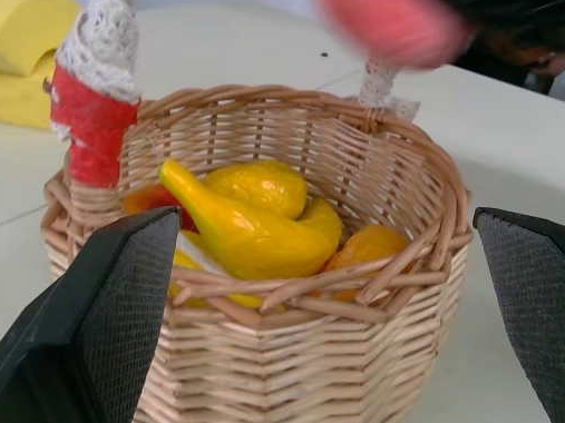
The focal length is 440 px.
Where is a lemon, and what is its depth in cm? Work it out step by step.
Position in the image: (257, 186)
Edge pixels: (221, 168), (306, 198)
Size in the image = sqrt((306 - 221)^2 + (198 - 168)^2) = 90 px
True size: about 5.5 cm
Distance = focal length * true size / size in the image = 440 * 5.5 / 90 = 26.9 cm
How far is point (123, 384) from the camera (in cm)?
7.0
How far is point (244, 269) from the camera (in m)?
0.210
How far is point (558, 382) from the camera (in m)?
0.072
